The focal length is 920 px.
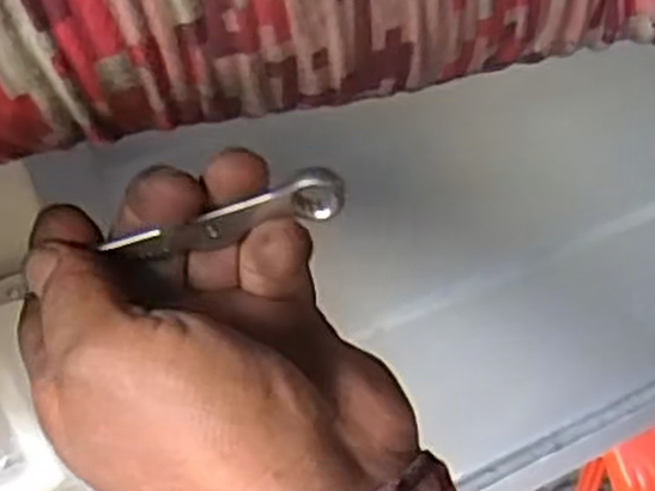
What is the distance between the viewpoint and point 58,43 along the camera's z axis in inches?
7.94

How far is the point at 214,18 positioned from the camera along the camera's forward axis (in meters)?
0.208

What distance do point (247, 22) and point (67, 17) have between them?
0.122 feet

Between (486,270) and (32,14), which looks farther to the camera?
(486,270)

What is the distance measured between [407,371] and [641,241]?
19.8 centimetres

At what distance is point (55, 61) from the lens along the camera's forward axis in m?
0.202

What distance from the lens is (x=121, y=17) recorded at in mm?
203

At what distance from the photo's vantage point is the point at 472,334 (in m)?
0.634

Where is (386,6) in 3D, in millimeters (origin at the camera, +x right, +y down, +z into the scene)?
(14, -55, 214)

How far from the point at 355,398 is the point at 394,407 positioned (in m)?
0.012

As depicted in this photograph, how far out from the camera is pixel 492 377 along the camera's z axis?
2.264 feet

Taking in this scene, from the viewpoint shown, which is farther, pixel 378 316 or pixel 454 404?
pixel 454 404

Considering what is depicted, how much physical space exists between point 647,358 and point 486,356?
0.207 metres

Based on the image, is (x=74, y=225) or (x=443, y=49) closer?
(x=443, y=49)

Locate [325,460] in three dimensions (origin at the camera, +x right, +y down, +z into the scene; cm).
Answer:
(0.0, 5.0, 21.4)

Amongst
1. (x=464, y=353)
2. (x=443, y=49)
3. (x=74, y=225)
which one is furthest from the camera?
(x=464, y=353)

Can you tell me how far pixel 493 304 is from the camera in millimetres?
619

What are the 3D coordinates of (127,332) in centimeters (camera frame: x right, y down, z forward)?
(-4.7, 2.1, 22.5)

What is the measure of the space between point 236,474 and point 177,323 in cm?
4.1

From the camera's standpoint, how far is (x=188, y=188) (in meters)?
0.252

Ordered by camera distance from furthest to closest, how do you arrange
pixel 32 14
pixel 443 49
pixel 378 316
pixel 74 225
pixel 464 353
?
pixel 464 353
pixel 378 316
pixel 74 225
pixel 443 49
pixel 32 14

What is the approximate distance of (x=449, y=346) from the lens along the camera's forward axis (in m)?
0.630

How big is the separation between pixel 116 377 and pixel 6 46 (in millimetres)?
76
